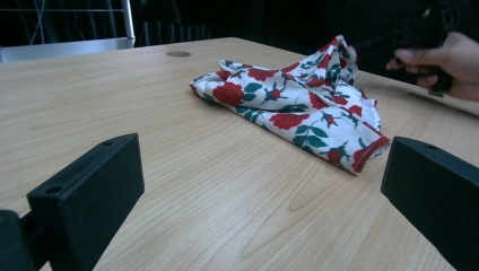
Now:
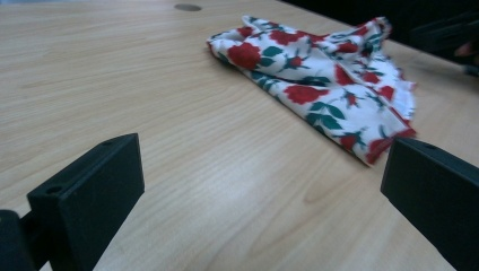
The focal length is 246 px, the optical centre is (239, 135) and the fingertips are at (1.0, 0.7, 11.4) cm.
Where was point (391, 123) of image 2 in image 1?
[367, 135]
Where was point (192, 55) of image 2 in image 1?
[183, 94]
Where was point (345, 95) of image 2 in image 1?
[323, 116]
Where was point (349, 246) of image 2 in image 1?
[331, 245]
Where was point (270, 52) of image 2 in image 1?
[251, 88]
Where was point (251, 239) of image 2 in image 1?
[242, 244]
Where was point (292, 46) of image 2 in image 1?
[269, 81]
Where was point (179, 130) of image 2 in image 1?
[173, 157]
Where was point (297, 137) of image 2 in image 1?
[281, 156]
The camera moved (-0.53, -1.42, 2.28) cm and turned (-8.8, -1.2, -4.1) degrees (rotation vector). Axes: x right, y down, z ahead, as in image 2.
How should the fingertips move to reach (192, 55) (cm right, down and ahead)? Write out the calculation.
Same point in image 1: (183, 94)
Lens distortion: small
With the camera's turn undone = (183, 94) rotated by (8.8, 1.2, 4.1) degrees = (191, 50)
Shift in y = 50 - 55 = -5 px, too small to triangulate
Depth ≈ 29.6 cm
Right of the camera = (x - centre x) * depth / focal length = (192 - 239) * 29.6 / 246 = -5.7 cm
Down from the camera = (y - centre y) * depth / focal length = (55 - 135) * 29.6 / 246 = -9.6 cm
From the fingertips = (right, down, depth) - fingertips = (-5.7, -9.6, 29.6) - (1.0, 0.7, 11.4) = (-6.7, -10.3, 18.2) cm
Between the fingers? no
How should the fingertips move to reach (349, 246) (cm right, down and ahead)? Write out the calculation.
Same point in image 1: (331, 245)
Lens distortion: small
With the camera's turn undone = (331, 245) rotated by (8.8, 1.2, 4.1) degrees = (325, 209)
Shift in y = 209 - 246 = -37 px
Pixels from centre = 209 - 135 = 74 px
Depth = (focal length * move down - pixels from centre * move ahead) / shift = (246 * (-1.42) - 74 * 2.28) / (-37) = (-349.32 - 168.72) / (-37) = -518.04 / (-37) = 14.0 cm
Right of the camera = (x - centre x) * depth / focal length = (349 - 239) * 14.0 / 246 = 6.3 cm
Down from the camera = (y - centre y) * depth / focal length = (246 - 135) * 14.0 / 246 = 6.3 cm
From the fingertips = (right, down, depth) - fingertips = (6.3, 6.3, 14.0) - (1.0, 0.7, 11.4) = (5.3, 5.6, 2.6) cm
Between the fingers? no
